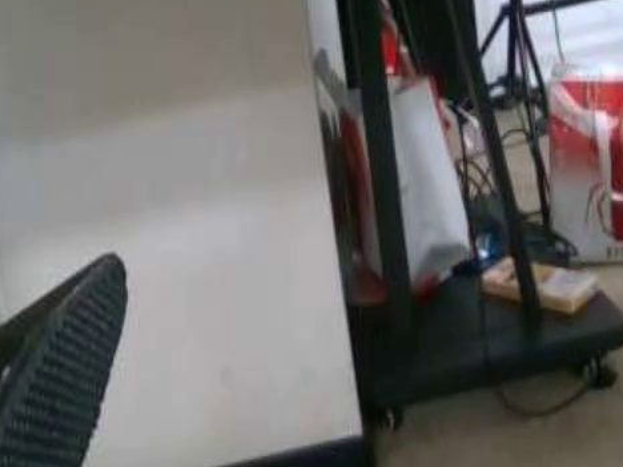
The point at [316, 370] lies at roughly 0.937 metres from the camera.
The point at [595, 351] is at a depth of 0.995 metres.
From the lens, the point at [622, 358] is about 1.083 metres away.
